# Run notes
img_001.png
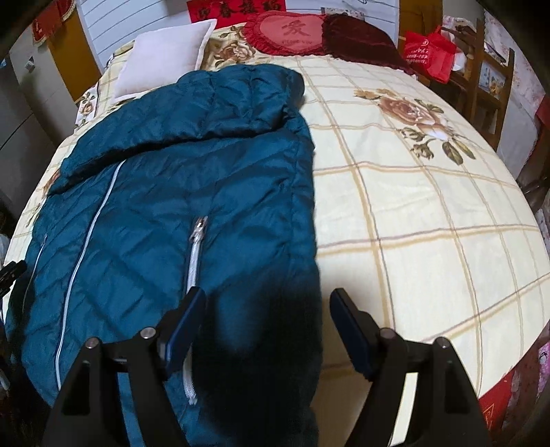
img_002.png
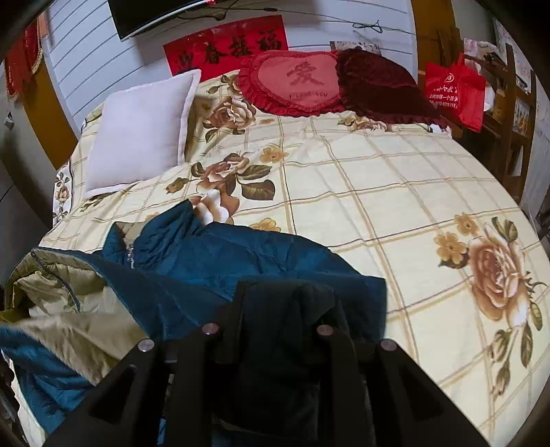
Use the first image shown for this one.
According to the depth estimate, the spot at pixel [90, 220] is 21.0 cm from the camera.
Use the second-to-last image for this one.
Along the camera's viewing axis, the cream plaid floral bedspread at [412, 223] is 17.0 cm out.
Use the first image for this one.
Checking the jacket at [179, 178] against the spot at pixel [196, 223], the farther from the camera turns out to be the jacket at [179, 178].
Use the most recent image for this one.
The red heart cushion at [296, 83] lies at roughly 59.8 cm from the camera.
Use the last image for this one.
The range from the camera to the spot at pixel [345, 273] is 19.0 cm.
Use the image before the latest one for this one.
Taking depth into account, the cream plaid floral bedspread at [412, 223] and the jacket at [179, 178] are 24.4 cm apart.
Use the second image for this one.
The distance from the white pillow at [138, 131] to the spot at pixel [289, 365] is 65.0 cm.
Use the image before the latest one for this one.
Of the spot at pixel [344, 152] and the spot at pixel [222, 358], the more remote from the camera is the spot at pixel [344, 152].
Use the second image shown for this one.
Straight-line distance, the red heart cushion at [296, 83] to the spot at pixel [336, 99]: 15.4 cm.
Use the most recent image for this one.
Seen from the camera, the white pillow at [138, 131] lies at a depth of 46.9 cm.
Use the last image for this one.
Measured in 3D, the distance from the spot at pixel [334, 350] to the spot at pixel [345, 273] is 13.3 cm.
